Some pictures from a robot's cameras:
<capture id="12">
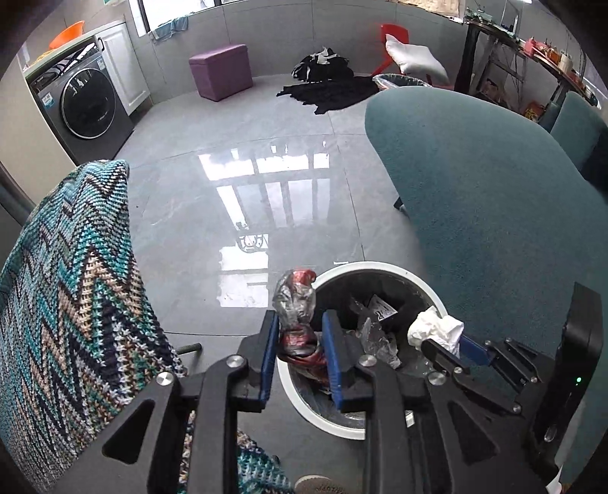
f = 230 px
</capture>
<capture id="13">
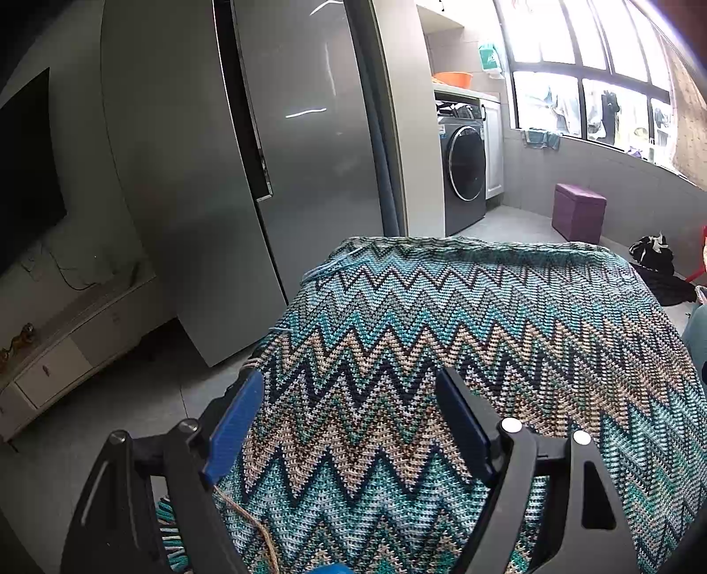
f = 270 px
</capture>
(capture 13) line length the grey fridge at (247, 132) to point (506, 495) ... 36 inches
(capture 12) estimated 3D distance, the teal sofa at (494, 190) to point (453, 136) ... 5 inches
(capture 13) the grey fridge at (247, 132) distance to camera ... 27 inches
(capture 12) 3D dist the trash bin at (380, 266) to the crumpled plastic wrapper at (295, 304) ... 9 inches
